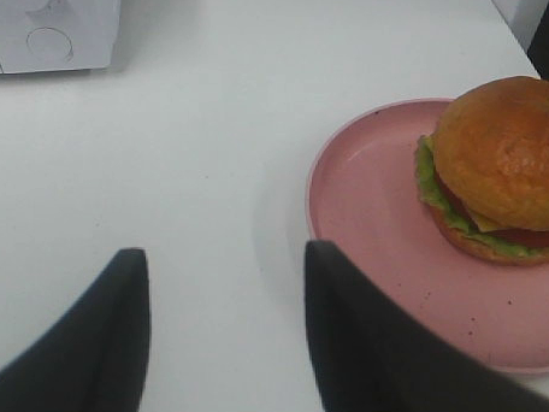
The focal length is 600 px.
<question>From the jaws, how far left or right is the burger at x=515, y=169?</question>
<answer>Right: 6.8 in</answer>
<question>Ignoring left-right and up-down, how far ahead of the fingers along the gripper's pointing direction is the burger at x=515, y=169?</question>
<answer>8.2 in</answer>
